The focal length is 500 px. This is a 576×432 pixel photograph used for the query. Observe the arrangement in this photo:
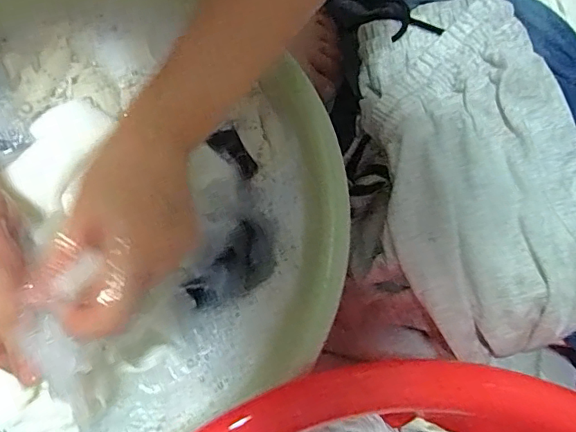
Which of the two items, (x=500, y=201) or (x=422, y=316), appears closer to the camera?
(x=500, y=201)

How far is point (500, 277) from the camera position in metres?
0.37

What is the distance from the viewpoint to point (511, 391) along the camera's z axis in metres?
0.32

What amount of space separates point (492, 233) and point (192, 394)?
247mm

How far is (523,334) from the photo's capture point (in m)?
0.38

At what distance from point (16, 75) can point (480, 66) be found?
36.9cm

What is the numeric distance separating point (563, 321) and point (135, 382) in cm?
31.2

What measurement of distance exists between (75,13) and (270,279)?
0.27m

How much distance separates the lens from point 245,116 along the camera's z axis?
15.35 inches

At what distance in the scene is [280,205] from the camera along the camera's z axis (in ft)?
1.29

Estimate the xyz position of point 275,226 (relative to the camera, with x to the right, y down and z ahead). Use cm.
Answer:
(-1.0, 0.8, 39.4)

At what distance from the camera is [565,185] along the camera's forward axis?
1.242 feet

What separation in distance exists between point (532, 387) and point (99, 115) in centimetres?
34.9

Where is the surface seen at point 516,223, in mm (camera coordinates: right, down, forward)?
(167, 5, 373)

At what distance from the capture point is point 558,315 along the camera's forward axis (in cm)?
37.4

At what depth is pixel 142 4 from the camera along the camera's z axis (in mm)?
389

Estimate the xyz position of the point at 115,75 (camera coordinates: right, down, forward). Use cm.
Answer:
(-14.0, -11.4, 39.1)

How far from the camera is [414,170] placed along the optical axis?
37.1cm

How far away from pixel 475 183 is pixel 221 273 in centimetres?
20.0
